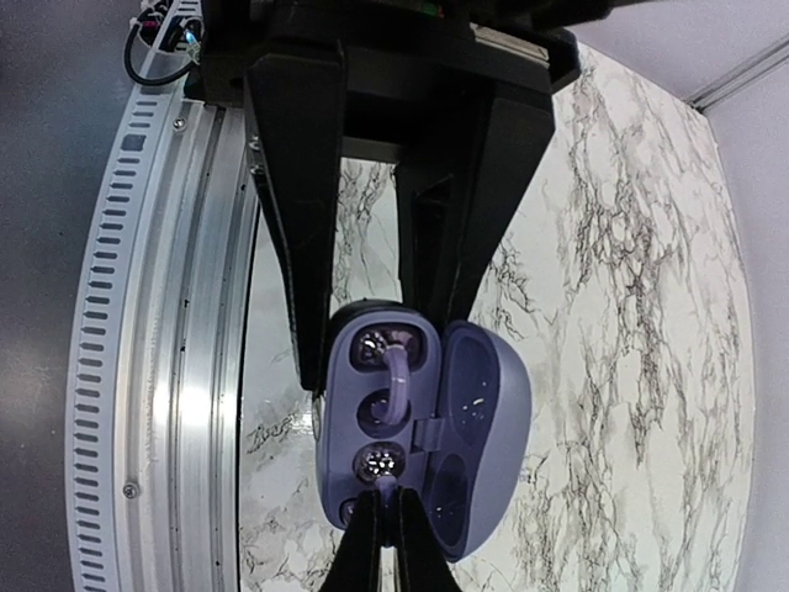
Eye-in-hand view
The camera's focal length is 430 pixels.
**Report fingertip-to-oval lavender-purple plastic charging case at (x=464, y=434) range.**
1.0 in

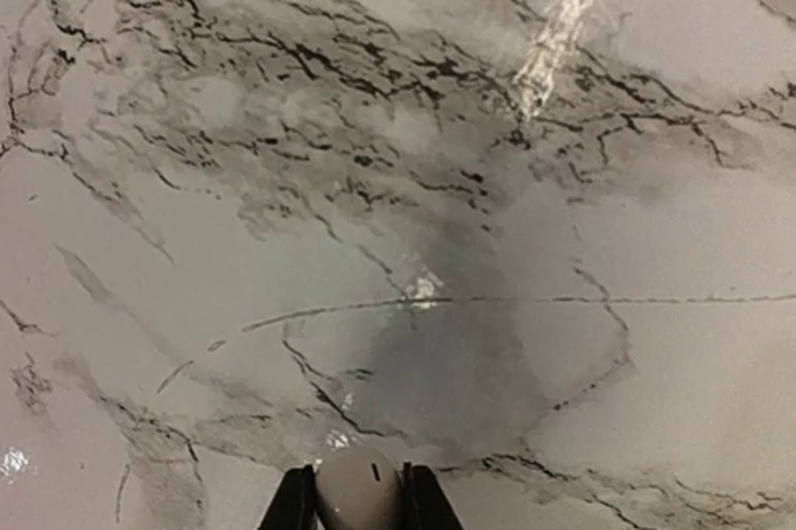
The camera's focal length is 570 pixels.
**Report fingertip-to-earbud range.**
0.4 in

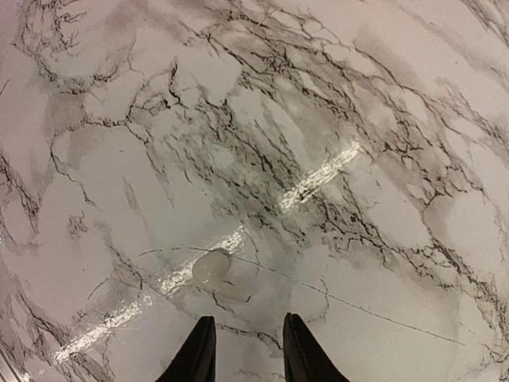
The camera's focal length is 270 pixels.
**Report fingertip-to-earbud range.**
1.9 in

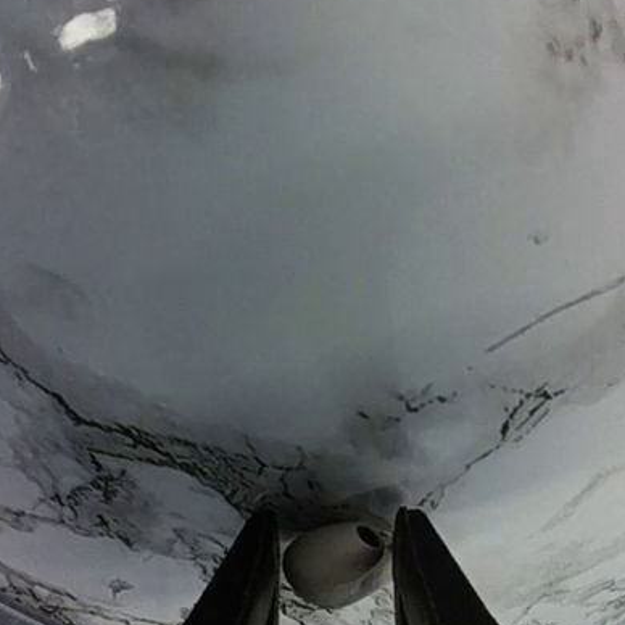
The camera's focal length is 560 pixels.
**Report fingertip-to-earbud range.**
0.4 in

